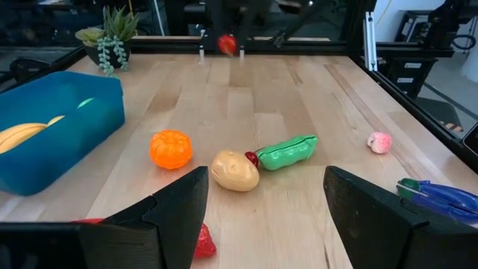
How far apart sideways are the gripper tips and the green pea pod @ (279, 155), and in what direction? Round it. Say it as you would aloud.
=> Four centimetres to the right
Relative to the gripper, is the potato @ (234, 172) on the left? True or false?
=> True
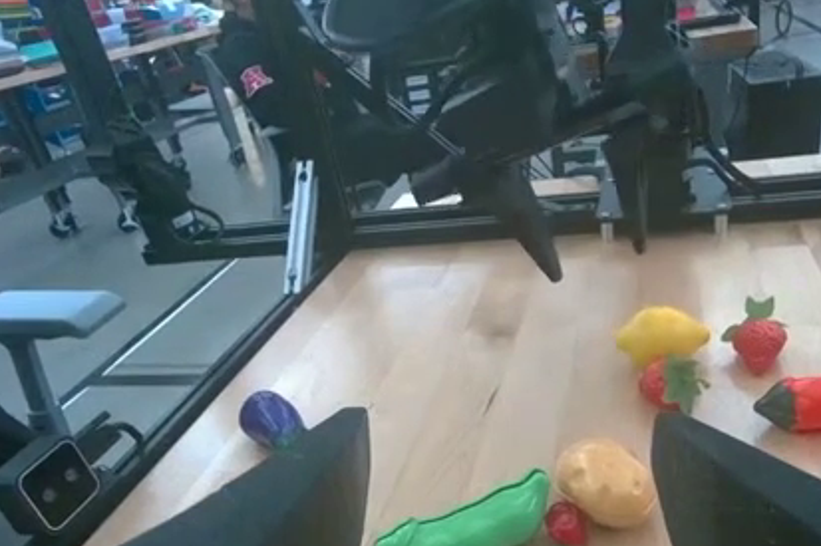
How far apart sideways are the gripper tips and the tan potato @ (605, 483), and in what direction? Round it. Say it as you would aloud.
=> Six centimetres to the right
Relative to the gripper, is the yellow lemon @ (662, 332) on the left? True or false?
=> False
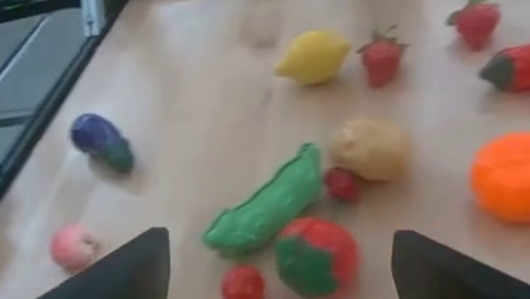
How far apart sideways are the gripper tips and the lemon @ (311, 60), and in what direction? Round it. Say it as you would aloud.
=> Five centimetres to the right
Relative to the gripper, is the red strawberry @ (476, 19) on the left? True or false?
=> False
